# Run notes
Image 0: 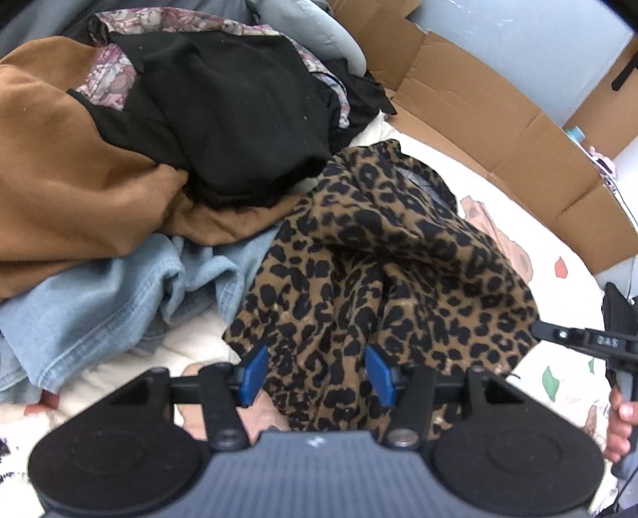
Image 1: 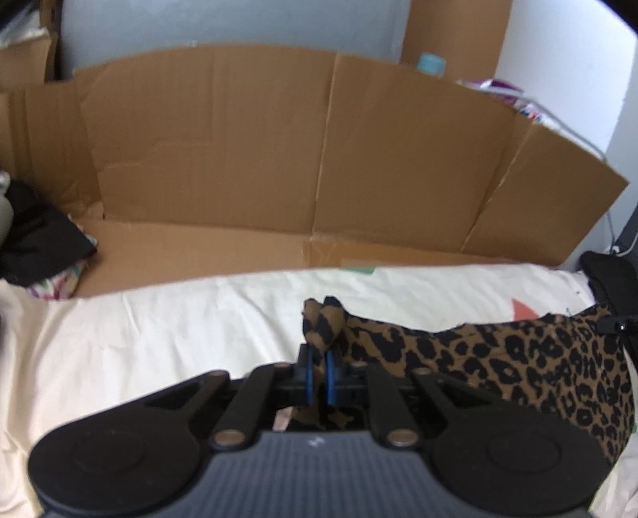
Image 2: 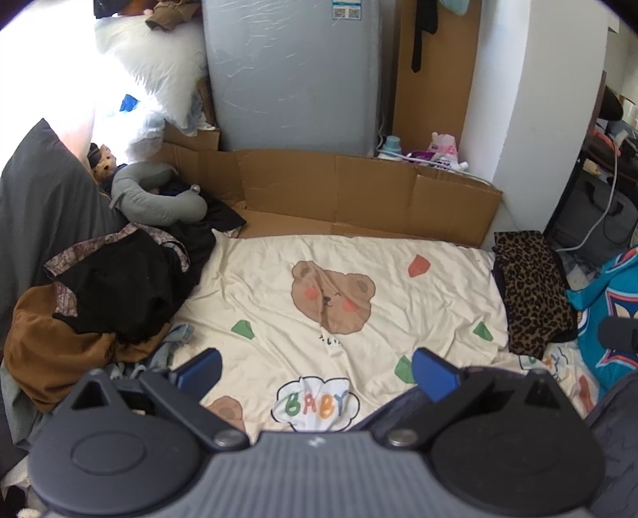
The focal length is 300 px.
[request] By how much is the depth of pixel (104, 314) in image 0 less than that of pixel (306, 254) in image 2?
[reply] 58.7 cm
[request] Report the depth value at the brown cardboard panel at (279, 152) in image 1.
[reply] 27.7 cm
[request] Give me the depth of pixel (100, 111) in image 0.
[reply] 16.9 cm
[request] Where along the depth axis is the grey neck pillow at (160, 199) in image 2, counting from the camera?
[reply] 66.6 cm
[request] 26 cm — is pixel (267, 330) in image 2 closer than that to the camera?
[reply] no
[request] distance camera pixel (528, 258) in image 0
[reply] 50.8 cm
